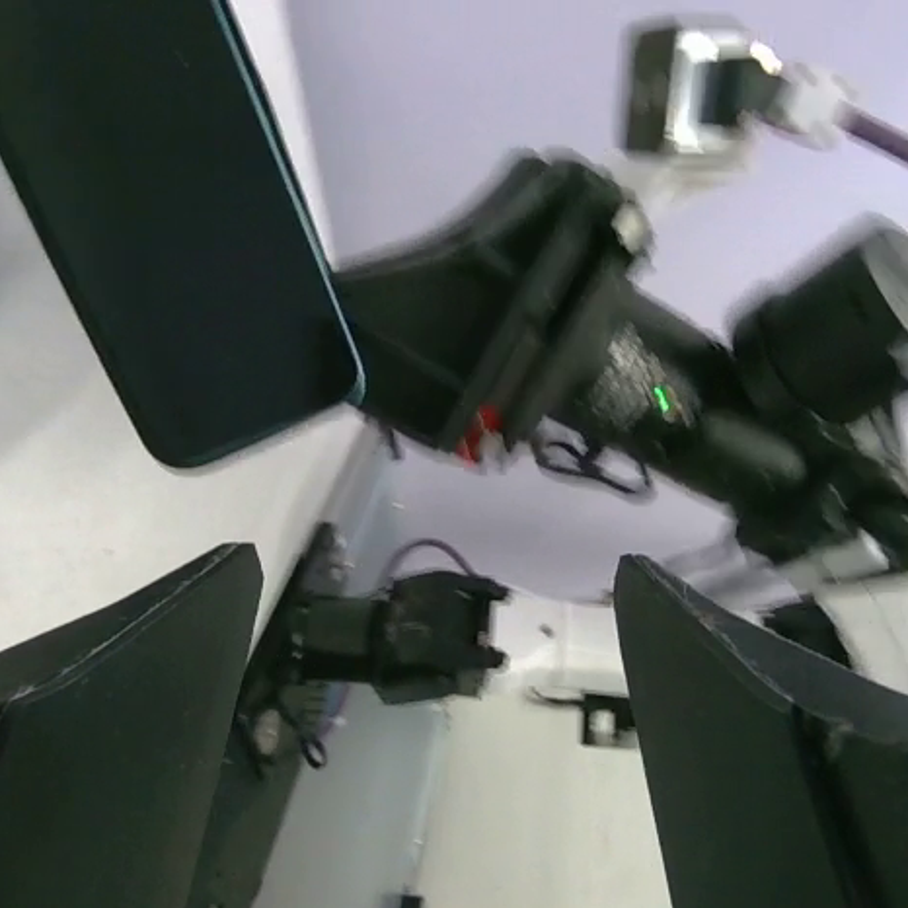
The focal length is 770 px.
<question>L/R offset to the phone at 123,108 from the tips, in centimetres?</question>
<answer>8.9 cm left, approximately.</answer>
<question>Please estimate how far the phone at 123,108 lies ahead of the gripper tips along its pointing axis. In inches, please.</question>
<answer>Looks like 5.0 in.</answer>
